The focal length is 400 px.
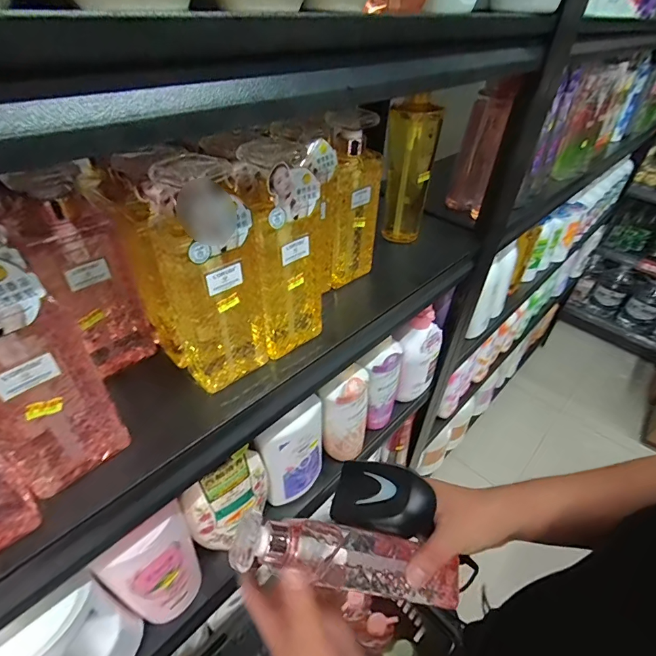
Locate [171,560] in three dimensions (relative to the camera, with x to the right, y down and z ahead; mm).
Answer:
(-186, 277, 471)

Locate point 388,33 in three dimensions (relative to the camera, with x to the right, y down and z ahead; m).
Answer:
(0.045, -0.218, 0.292)

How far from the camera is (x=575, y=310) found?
7.777 ft

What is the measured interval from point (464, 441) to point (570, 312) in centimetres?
122.1

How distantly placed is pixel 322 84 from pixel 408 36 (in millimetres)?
97

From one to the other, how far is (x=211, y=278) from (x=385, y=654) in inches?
30.79

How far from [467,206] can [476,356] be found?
618 millimetres

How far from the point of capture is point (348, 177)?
0.466m

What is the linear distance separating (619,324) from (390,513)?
247.7cm

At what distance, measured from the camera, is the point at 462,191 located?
2.795 feet

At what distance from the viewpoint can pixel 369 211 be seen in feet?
1.713

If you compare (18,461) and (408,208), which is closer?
(18,461)

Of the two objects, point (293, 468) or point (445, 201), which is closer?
point (293, 468)

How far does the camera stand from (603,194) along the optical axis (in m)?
1.468

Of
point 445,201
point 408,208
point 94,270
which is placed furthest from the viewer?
point 445,201

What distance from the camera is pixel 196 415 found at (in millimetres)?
483

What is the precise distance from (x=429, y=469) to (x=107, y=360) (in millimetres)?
1344

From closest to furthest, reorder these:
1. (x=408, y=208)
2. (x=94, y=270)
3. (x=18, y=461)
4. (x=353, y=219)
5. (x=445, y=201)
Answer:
(x=18, y=461) < (x=94, y=270) < (x=353, y=219) < (x=408, y=208) < (x=445, y=201)

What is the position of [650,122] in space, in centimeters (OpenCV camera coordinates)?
(111.4, -71.1, 136.7)

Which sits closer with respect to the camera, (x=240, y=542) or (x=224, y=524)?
(x=240, y=542)

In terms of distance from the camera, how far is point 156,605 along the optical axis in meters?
0.495

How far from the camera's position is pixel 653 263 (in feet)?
6.697

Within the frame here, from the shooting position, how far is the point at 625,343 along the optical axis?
2.284 meters
